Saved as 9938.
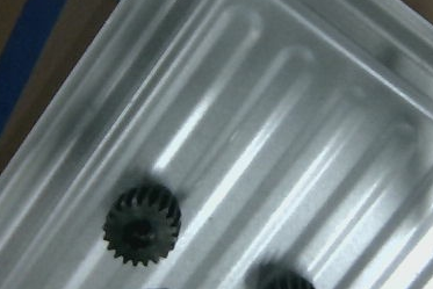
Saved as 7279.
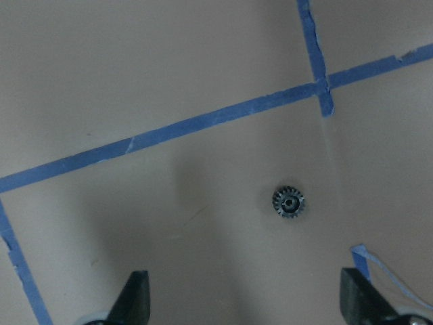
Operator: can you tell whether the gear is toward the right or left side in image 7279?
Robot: Right
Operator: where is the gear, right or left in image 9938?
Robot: Left
